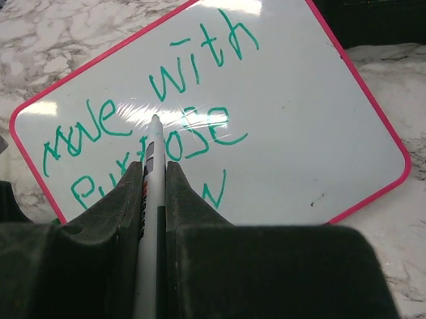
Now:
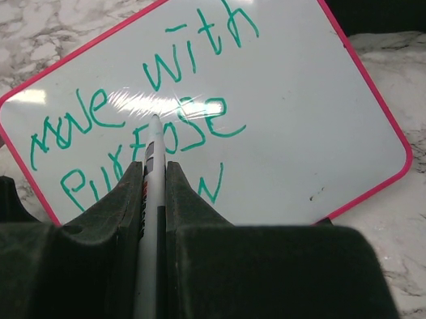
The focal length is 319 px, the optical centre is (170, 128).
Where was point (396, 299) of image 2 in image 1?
[398, 304]
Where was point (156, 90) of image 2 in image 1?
[162, 100]
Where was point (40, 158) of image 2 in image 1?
[52, 165]
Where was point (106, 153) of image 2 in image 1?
[114, 160]
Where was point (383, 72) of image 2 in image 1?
[382, 82]
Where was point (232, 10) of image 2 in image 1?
[233, 25]
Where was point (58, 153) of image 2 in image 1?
[69, 160]
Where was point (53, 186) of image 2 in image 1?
[65, 192]
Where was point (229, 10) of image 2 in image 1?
[230, 24]
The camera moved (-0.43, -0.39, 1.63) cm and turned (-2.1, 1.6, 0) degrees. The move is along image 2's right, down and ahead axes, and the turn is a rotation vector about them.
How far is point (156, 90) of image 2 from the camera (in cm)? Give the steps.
Same point in image 1: (162, 100)
Lens distortion: small
Without the rotation = (162, 100) rotated by (2.1, -1.6, 0) degrees = (153, 88)
Shift in x = 153 - 156 = -3 px, too small to triangulate
Depth by eye ≈ 32.2 cm
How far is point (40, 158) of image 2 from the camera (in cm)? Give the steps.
Same point in image 1: (52, 165)
Lens distortion: small
Without the rotation = (52, 165) rotated by (2.1, -1.6, 0) degrees = (42, 154)
Shift in y = 154 - 158 = -4 px, too small to triangulate
Depth by eye ≈ 32.7 cm
